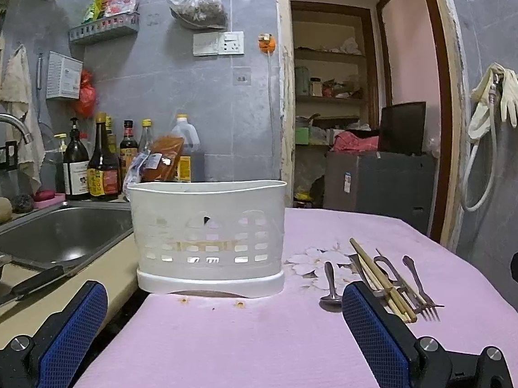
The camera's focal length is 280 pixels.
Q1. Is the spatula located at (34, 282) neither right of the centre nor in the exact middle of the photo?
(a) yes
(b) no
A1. a

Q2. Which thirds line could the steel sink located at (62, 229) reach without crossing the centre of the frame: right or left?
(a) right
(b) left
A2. b

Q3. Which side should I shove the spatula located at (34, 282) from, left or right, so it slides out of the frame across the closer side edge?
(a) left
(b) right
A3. b

